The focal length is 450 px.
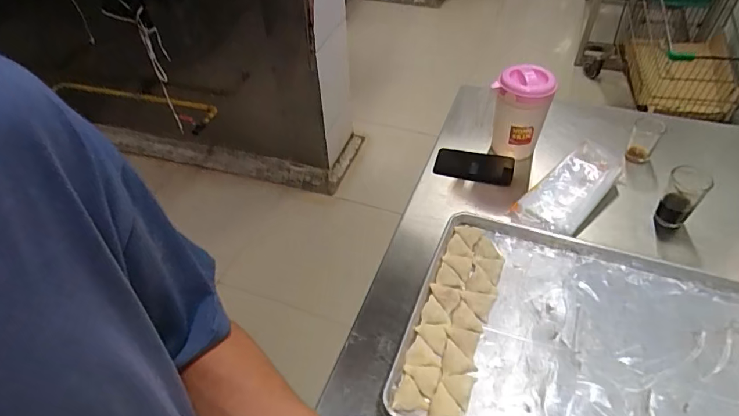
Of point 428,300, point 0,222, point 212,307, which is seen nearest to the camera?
point 0,222

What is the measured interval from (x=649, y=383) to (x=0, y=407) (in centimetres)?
75.6

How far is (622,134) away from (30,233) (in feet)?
4.007

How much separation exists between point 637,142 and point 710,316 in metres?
0.447

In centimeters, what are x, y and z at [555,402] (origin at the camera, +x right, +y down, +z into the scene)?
(26.6, 27.8, 64.0)

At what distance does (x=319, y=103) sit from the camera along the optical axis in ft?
6.719

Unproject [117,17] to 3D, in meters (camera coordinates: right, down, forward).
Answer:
(-1.091, -0.822, 1.937)

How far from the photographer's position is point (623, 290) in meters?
0.769

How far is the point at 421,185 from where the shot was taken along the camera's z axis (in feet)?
3.425

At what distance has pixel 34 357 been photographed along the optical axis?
0.671ft

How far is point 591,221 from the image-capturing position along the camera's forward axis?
90.1 cm

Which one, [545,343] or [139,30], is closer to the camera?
[545,343]

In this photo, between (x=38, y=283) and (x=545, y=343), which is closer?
(x=38, y=283)

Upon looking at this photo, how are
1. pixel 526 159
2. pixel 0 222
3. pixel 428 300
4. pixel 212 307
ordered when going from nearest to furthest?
pixel 0 222 < pixel 212 307 < pixel 428 300 < pixel 526 159

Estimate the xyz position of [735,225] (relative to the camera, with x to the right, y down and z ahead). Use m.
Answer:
(1.319, 0.064, 1.614)

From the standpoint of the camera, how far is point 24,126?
0.698 ft

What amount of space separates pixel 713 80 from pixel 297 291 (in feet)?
7.154

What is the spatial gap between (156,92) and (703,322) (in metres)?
2.384

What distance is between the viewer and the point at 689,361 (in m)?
0.677

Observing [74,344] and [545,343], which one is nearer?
[74,344]

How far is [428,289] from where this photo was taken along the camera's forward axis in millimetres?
758

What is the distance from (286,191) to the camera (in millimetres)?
2464

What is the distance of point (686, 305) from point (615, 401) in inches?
9.11
